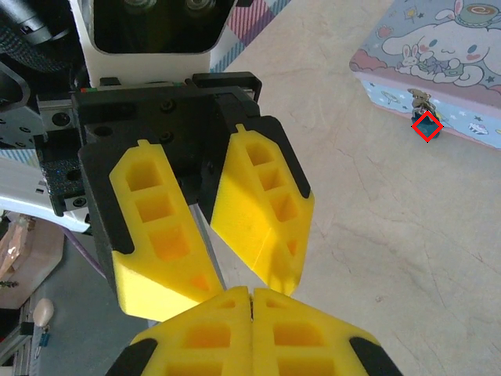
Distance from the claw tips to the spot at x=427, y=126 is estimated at 30.1 centimeters.
